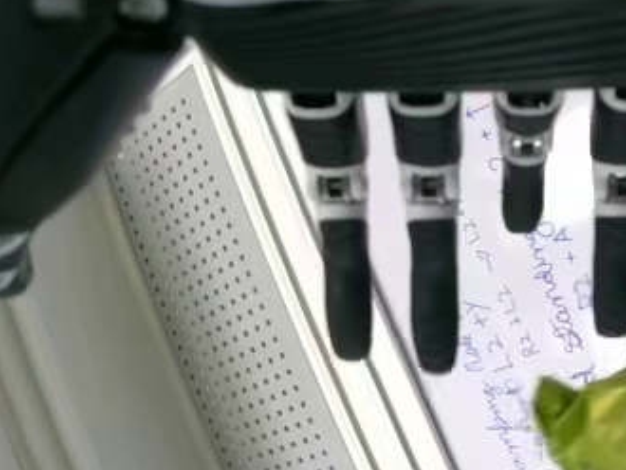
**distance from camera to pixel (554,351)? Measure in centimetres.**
65.9

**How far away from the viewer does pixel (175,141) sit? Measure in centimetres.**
88.9

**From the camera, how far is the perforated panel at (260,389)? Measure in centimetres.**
86.9

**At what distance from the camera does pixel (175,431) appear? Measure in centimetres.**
91.2

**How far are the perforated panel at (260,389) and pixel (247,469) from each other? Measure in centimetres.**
12.7

